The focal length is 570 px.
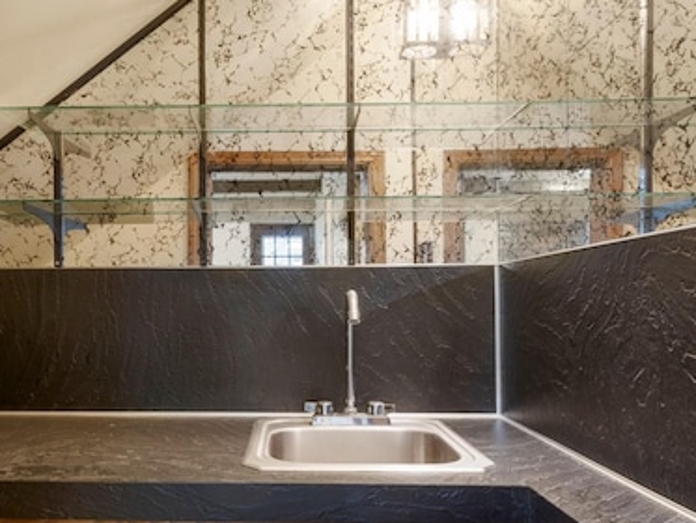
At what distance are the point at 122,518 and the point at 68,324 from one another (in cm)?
86

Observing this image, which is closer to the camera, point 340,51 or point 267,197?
point 267,197

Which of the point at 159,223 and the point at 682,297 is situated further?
the point at 159,223

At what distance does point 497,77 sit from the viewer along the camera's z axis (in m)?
1.98

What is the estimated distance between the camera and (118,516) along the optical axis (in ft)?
3.13

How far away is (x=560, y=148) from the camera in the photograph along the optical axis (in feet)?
5.61

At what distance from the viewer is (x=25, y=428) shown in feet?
4.63

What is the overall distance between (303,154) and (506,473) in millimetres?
1129

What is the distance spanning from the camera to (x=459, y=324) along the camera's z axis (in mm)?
1757

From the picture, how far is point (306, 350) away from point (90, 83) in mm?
1085

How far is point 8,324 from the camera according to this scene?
1.62 m

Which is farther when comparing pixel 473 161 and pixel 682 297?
pixel 473 161

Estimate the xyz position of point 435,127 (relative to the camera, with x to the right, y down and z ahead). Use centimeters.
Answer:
(24, -38, 175)

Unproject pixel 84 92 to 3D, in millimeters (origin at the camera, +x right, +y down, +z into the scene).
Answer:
(-837, -535, 1768)

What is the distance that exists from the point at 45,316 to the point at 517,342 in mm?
1375

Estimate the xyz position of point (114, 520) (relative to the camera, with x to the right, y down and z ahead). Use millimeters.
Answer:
(-422, 468, 958)

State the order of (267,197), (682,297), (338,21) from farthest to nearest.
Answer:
1. (338,21)
2. (267,197)
3. (682,297)

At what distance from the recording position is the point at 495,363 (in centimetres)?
175

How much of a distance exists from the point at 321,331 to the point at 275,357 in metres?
0.16

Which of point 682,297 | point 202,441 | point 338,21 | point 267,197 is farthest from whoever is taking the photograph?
point 338,21

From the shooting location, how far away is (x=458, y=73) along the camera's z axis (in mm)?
1979

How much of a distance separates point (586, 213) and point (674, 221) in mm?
337

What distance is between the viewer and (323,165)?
1.85 metres
